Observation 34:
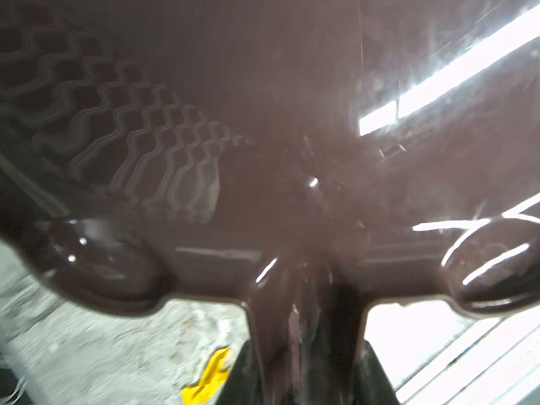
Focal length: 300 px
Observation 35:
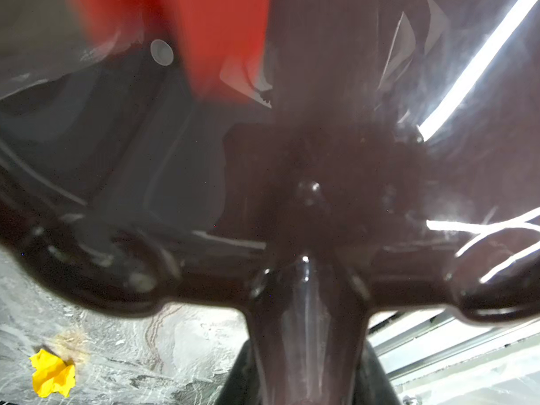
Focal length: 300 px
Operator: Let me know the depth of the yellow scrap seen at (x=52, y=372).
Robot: 26.7 cm
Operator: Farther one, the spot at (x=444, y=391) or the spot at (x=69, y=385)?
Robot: The spot at (x=69, y=385)
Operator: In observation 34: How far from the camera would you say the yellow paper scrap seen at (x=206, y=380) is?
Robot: 39.6 cm
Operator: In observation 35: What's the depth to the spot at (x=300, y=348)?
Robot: 6.3 cm
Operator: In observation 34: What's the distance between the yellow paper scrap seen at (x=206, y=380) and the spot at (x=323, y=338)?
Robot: 39.9 cm
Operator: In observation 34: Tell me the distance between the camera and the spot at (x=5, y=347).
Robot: 46.9 cm
